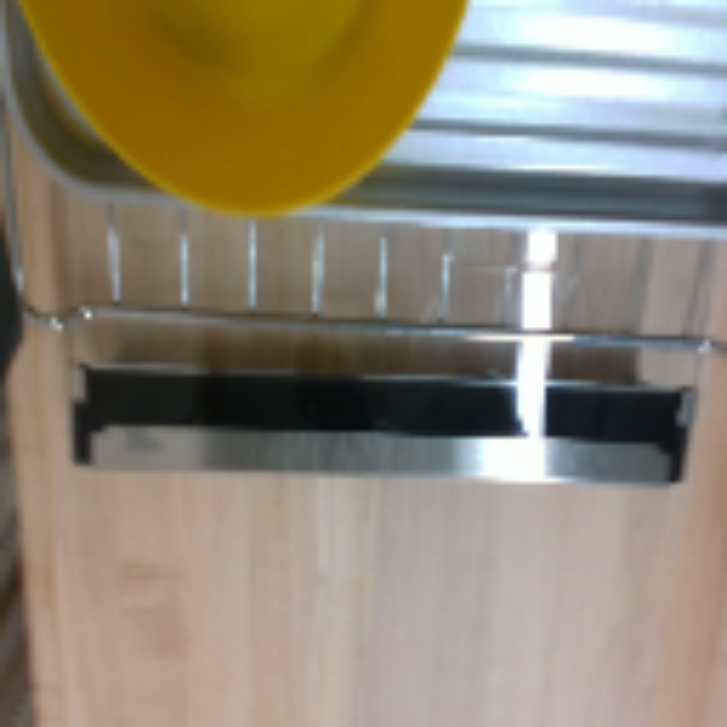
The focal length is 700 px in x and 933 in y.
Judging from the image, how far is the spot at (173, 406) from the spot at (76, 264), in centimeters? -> 6.4 cm
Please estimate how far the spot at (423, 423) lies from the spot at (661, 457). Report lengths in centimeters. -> 11.8 cm
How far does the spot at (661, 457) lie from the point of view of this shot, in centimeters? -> 34.5 cm
